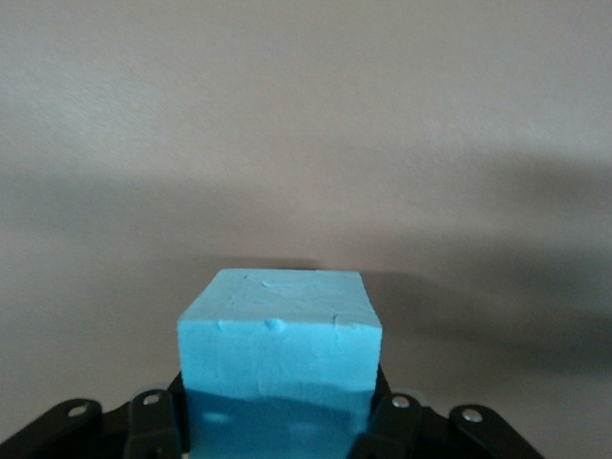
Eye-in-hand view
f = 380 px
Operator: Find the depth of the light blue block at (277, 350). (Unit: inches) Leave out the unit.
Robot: 4.4
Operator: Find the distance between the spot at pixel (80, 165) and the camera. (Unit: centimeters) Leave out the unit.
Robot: 21.0
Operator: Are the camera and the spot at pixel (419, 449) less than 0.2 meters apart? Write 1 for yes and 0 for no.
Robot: 1
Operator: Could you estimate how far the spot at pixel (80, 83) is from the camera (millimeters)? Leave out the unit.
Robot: 204
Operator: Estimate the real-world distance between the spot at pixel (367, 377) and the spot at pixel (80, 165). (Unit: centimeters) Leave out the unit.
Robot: 19.1
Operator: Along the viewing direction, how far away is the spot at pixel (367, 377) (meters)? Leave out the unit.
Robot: 0.113
